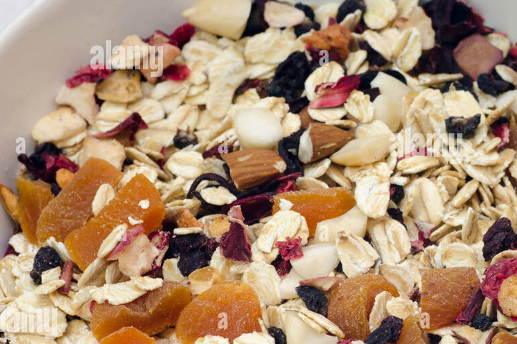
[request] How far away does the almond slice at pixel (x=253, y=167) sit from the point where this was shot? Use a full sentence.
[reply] Along the camera's viewing axis, the almond slice at pixel (x=253, y=167) is 28.2 cm out.
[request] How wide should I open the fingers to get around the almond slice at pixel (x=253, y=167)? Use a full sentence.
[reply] A gripper closing on the almond slice at pixel (x=253, y=167) needs an opening of about 0.8 cm.
